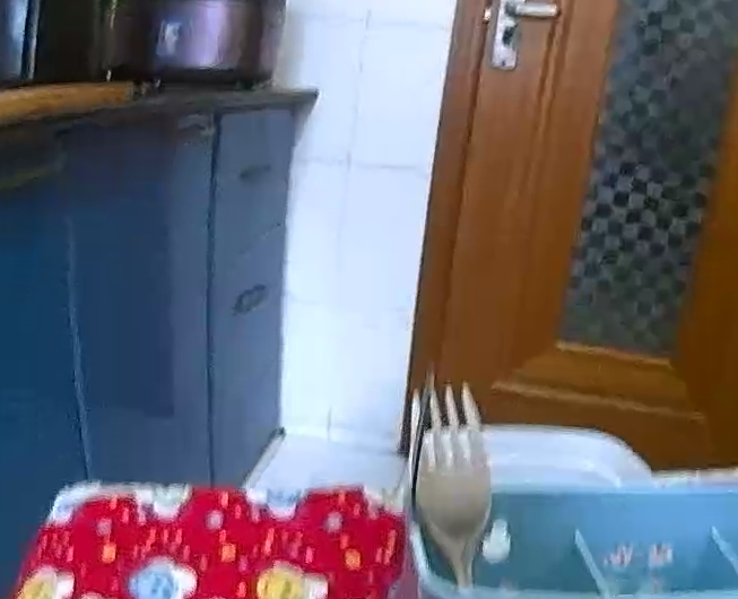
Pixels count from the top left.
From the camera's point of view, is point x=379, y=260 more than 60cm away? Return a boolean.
True
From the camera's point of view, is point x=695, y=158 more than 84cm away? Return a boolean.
True
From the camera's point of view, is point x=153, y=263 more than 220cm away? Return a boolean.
False
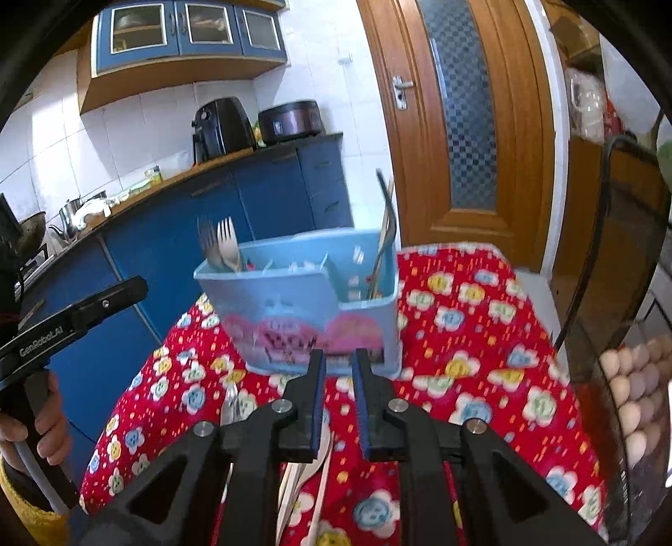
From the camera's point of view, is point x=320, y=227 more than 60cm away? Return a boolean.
True
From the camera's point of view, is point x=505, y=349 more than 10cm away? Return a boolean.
True
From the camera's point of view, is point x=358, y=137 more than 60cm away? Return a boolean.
True
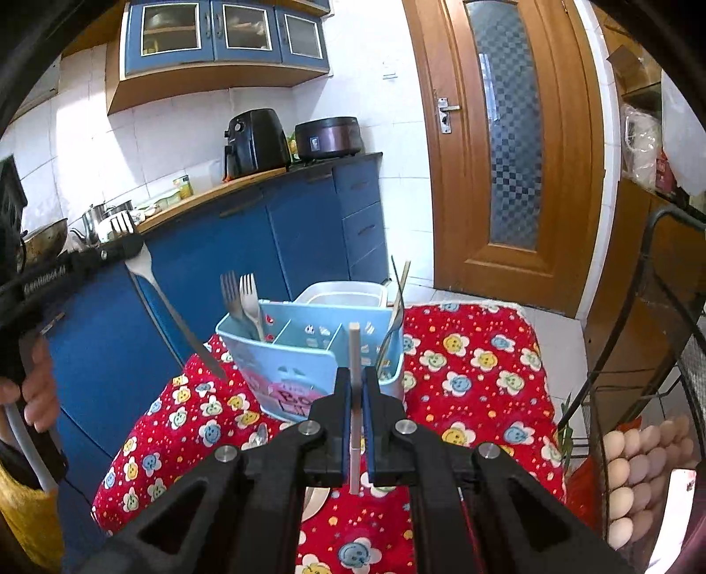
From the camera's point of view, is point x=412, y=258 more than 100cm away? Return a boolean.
True
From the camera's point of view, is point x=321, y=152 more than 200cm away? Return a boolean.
False
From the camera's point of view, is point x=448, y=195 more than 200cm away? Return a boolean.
False
